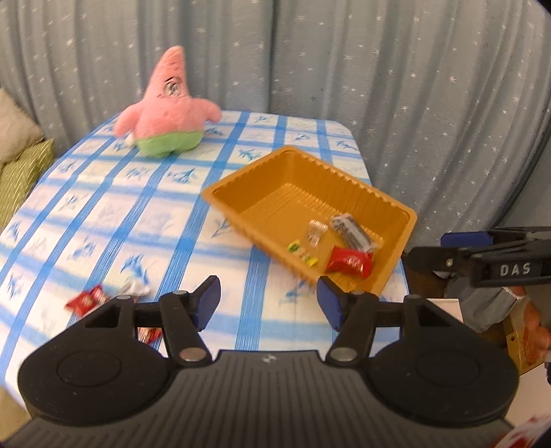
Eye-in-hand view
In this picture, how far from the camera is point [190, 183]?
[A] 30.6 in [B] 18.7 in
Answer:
B
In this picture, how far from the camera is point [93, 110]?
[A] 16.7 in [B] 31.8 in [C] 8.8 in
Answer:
B
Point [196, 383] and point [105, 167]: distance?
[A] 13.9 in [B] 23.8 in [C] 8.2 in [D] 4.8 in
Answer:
B
